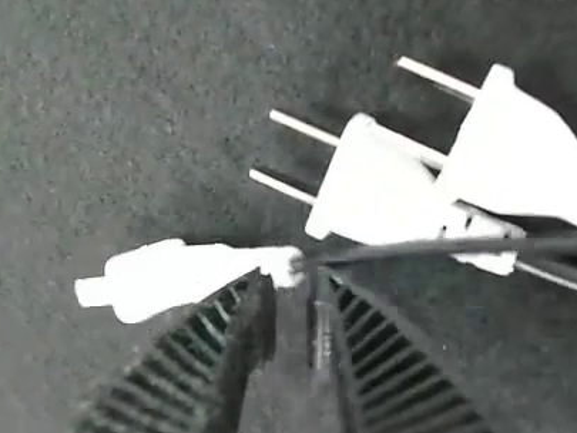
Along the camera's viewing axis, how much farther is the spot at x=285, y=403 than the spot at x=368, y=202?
3.0 centimeters
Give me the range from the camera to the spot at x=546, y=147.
10.9 centimeters
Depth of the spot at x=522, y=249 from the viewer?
11.7 centimeters
